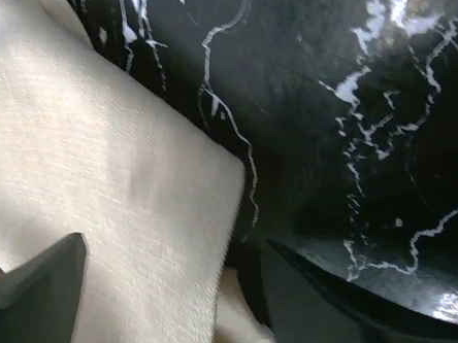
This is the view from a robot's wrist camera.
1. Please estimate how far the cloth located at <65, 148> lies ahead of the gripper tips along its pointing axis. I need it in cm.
5.8 cm
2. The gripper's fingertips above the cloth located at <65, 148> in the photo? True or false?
False
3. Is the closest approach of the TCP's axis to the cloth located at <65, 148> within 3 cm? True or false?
False
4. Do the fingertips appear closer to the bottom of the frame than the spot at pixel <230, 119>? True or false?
True
